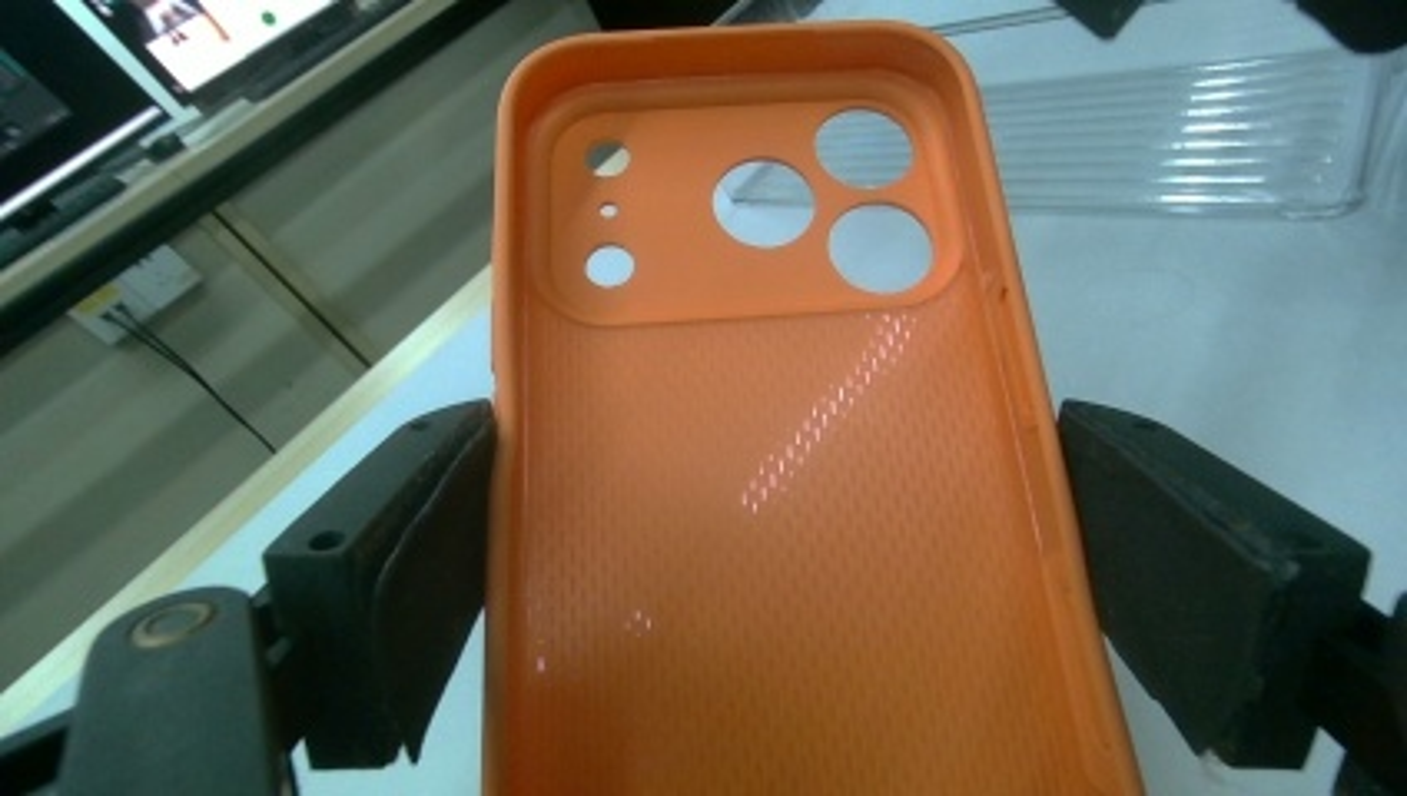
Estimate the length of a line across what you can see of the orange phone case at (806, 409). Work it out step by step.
Actual span ≈ 6.7 cm
Opposite edges: (496, 409), (1050, 409)
Span in the image = 1050 - 496 = 554 px
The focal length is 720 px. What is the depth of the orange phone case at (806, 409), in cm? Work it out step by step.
Depth = focal length * actual span / span in the image = 720 * 6.7 / 554 = 8.7 cm
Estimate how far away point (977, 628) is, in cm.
8.3
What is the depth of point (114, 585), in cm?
120.0
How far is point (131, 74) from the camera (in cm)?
134.2
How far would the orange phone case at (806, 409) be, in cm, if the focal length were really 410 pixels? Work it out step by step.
Depth = focal length * actual span / span in the image = 410 * 6.7 / 554 = 5.0 cm
